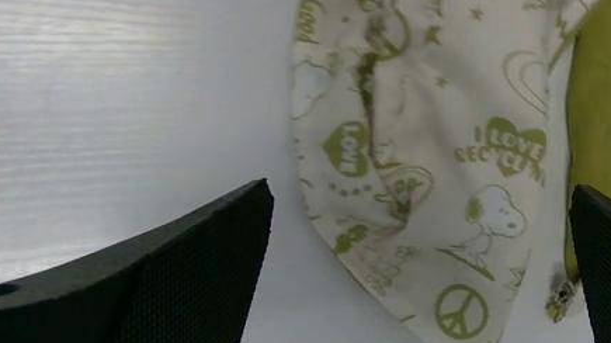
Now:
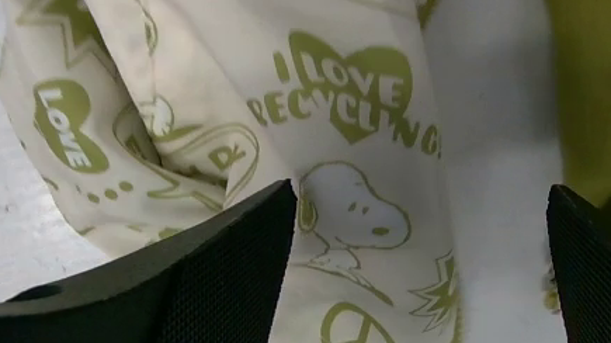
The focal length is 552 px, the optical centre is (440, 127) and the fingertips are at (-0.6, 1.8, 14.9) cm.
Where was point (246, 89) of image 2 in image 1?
[455, 143]
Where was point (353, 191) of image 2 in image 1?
[502, 202]
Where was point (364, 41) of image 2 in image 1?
[531, 126]
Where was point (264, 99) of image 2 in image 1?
[466, 148]
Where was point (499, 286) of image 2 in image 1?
[526, 299]
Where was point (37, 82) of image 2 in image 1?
[345, 120]
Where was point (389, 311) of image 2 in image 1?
[490, 285]
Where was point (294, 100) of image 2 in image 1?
[480, 151]
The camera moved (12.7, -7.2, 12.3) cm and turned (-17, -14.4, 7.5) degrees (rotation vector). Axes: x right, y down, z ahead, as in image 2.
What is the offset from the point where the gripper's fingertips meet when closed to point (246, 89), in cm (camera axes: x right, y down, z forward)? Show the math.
Match in image 1: (455, 143)
Lens distortion: small
With the camera's turn undone = (455, 143) rotated by (17, 14.4, -7.5) degrees = (593, -40)
Shift in x = 593 - 246 = 347 px
Pixels from centre = 593 - 440 = 153 px
Depth = (focal length · move right - pixels from centre · move ahead) / shift = (552 · 12.7 - 153 · 12.3) / 347 = (7010.4 - 1881.9) / 347 = 5128.5 / 347 = 14.8 cm
Right of the camera = (x - centre x) · depth / focal length = (246 - 440) · 14.8 / 552 = -5.2 cm
Down from the camera = (y - centre y) · depth / focal length = (89 - 127) · 14.8 / 552 = -1.0 cm
From the fingertips = (right, down, depth) - fingertips = (-5.2, -1.0, 14.8) - (-0.6, 1.8, 14.9) = (-4.6, -2.8, -0.1) cm
Between the fingers? no
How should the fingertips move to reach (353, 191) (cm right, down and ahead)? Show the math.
Match in image 1: (502, 202)
Lens distortion: small
With the camera's turn undone = (502, 202) rotated by (17, 14.4, -7.5) degrees = (650, 17)
Shift in x = 650 - 353 = 297 px
Pixels from centre = 650 - 440 = 210 px
Depth = (focal length · move right - pixels from centre · move ahead) / shift = (552 · 12.7 - 210 · 12.3) / 297 = (7010.4 - 2583) / 297 = 4427.4 / 297 = 14.9 cm
Right of the camera = (x - centre x) · depth / focal length = (353 - 440) · 14.9 / 552 = -2.3 cm
Down from the camera = (y - centre y) · depth / focal length = (191 - 127) · 14.9 / 552 = 1.7 cm
From the fingertips = (right, down, depth) - fingertips = (-2.3, 1.7, 14.9) - (-0.6, 1.8, 14.9) = (-1.7, -0.1, 0.0) cm
Between the fingers? yes
